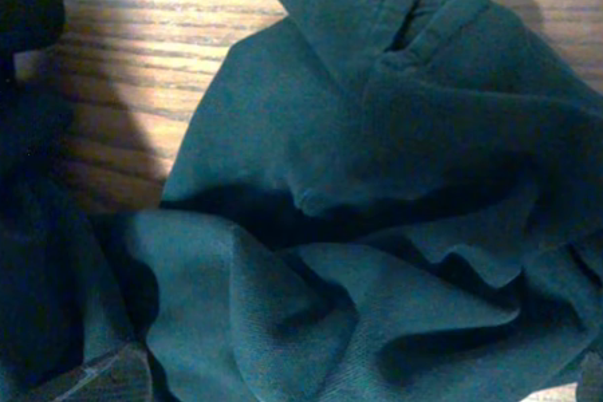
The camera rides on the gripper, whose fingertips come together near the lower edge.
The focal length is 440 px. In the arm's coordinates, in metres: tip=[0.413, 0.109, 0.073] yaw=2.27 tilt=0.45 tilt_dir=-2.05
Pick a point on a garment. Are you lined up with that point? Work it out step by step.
Garment: at (385, 263)
Spot straight below the gripper: (386, 338)
Offset right in the picture ≈ -0.002 m
Offset up in the picture ≈ 0.023 m
Picture right, in the arm's axes = (cos(yaw), sin(yaw)) = (cos(2.27), sin(2.27)) = (-0.644, 0.765)
Picture up, in the arm's axes = (-sin(yaw), cos(yaw)) = (-0.765, -0.644)
Move = offset right * picture right + offset up * picture up = -0.002 * (-0.644, 0.765) + 0.023 * (-0.765, -0.644) = (-0.016, -0.016) m
Target = tip + move = (0.413, 0.109) + (-0.016, -0.016) = (0.397, 0.093) m
Length of the move = sqrt((-0.016)^2 + (-0.016)^2) = 0.023 m
Lined up (within 0.02 m)? 0.023 >= 0.02, so no
